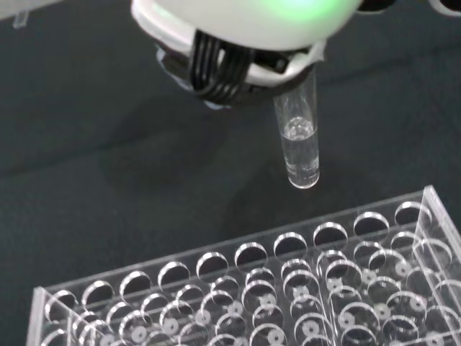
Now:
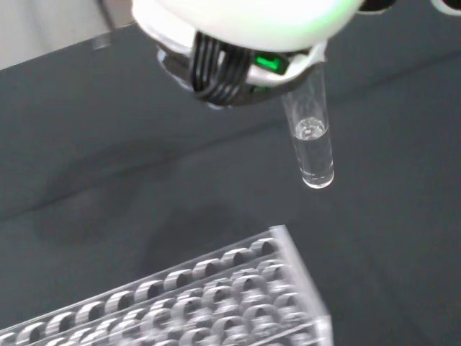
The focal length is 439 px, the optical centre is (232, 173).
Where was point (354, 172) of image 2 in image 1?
out of view
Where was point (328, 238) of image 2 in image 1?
out of view
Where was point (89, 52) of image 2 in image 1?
out of view
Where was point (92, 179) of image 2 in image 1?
[170, 119]
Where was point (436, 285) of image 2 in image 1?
out of view
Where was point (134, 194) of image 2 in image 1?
[218, 140]
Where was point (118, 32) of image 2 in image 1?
out of view
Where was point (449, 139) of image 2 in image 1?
out of view
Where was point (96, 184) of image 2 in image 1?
[175, 125]
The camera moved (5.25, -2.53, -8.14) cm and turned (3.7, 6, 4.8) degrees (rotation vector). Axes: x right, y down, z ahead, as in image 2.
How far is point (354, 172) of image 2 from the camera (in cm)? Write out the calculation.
In image 1: out of view, so can't triangulate
Depth ~ 46.1 cm
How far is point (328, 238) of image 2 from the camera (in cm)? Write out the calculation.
In image 1: out of view, so can't triangulate
Depth ~ 41.7 cm
